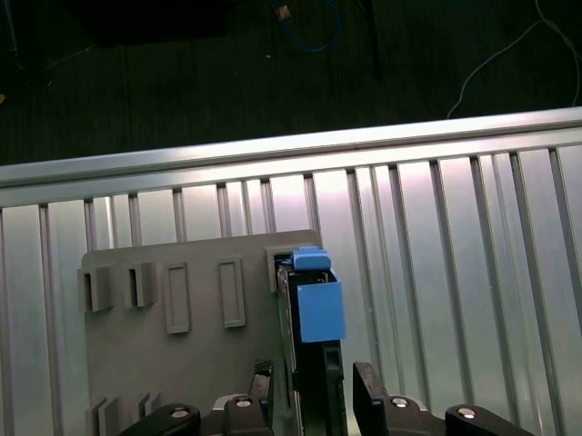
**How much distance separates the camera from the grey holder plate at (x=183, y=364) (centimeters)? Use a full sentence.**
The camera is separated from the grey holder plate at (x=183, y=364) by 30.3 cm.

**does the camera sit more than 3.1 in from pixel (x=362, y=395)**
Yes

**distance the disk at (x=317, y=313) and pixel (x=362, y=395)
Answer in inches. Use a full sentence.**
The Euclidean distance from the disk at (x=317, y=313) to pixel (x=362, y=395) measures 1.7 in.

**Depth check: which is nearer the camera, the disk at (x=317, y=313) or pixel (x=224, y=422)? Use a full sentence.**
Measured from the camera, the closer of the disk at (x=317, y=313) and pixel (x=224, y=422) is pixel (x=224, y=422).

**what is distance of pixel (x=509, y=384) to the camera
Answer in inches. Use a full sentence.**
The camera sees pixel (x=509, y=384) at a depth of 12.8 in.

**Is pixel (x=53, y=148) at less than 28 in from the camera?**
No

